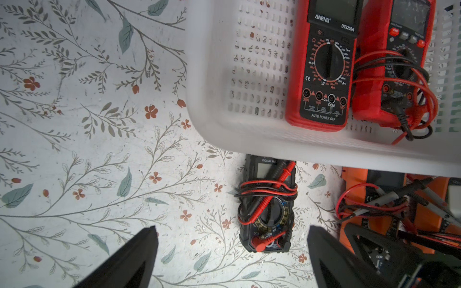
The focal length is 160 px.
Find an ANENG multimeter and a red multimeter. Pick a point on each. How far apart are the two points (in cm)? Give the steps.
ANENG multimeter: at (329, 19), depth ≈ 21.1 cm
Red multimeter: at (396, 25), depth ≈ 20.9 cm
Gap across the image ≈ 8.6 cm
Depth gap = 21.1 - 20.9 = 0.2 cm
Distance = √(gap across the image² + depth gap²) = √(8.6² + 0.2²) = 8.6 cm
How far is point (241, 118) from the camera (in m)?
0.227
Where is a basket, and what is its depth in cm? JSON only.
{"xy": [239, 47], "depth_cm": 22.4}
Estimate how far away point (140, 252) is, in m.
0.082
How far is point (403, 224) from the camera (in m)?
0.235
